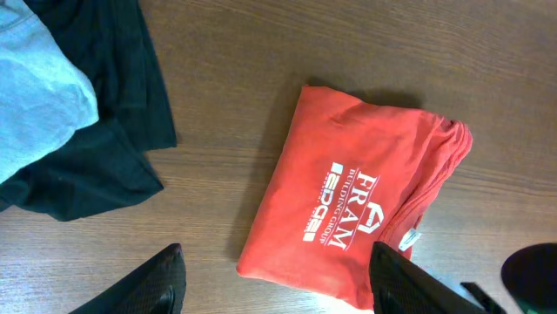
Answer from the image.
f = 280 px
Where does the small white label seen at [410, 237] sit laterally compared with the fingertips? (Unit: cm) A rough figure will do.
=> 17 centimeters right, roughly.
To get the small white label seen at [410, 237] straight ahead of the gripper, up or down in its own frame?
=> In the gripper's own frame, pointing straight at the small white label seen at [410, 237] requires the gripper to move down.
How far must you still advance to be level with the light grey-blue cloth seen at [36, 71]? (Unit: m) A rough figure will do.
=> Still 0.13 meters.
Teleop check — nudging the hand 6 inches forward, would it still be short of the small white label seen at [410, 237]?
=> Yes
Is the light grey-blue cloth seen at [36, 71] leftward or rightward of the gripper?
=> I'm going with left.
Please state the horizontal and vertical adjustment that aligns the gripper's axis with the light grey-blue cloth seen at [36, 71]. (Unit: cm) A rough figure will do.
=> Move the gripper 17 centimeters left and 4 centimeters up.
